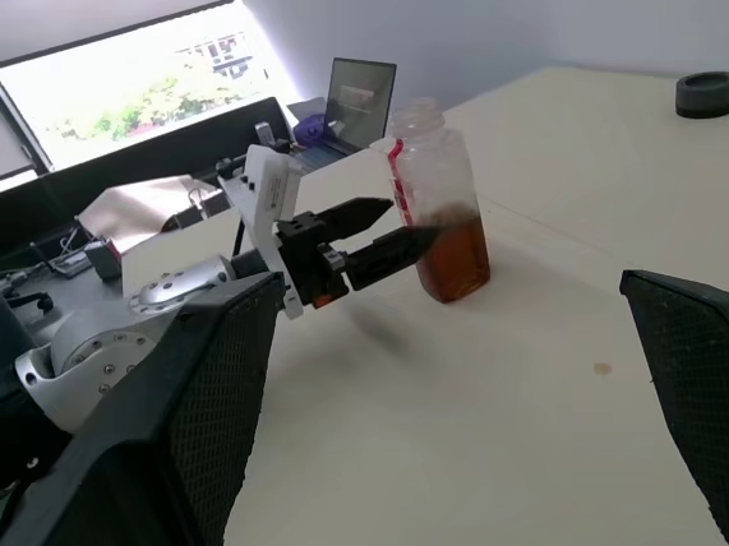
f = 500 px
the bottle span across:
5.9 centimetres
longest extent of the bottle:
15.9 centimetres
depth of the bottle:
36.8 centimetres
